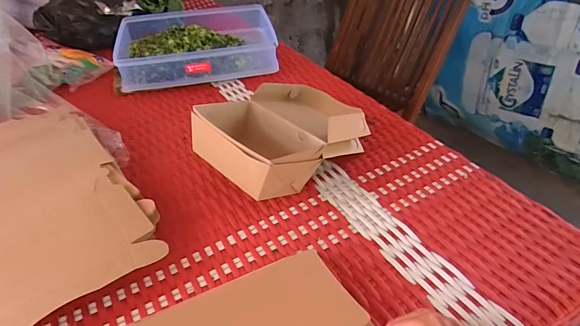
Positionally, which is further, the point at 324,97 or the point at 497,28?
the point at 497,28

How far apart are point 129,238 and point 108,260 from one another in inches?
1.07

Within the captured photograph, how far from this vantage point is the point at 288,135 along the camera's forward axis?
1.510 feet

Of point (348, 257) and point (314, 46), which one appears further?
point (314, 46)

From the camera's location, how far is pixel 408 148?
20.02 inches

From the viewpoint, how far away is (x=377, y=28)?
1267 mm

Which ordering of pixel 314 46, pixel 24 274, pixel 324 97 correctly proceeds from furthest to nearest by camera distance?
pixel 314 46 > pixel 324 97 > pixel 24 274

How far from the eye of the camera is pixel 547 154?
59.84 inches

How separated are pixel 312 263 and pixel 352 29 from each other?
1139 millimetres

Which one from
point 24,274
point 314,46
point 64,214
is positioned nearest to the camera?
point 24,274

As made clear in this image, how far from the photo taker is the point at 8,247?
1.165ft

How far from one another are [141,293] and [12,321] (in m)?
0.102

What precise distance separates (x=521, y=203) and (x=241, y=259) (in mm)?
311

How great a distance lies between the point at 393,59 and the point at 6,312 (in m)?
1.174

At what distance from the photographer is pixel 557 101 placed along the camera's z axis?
54.61 inches

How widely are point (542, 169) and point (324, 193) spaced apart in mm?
1482

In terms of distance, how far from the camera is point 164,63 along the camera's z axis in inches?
24.90

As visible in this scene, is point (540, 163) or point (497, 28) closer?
point (497, 28)

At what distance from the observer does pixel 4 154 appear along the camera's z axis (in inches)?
18.38

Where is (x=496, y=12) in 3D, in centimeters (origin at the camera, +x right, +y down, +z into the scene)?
(72.8, -52.8, 137.6)

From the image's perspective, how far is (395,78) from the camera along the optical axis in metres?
1.221

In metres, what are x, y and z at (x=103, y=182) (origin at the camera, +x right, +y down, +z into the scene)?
(-0.212, 0.023, 0.422)

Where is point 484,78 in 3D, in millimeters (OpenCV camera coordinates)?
(757, -327, 1514)
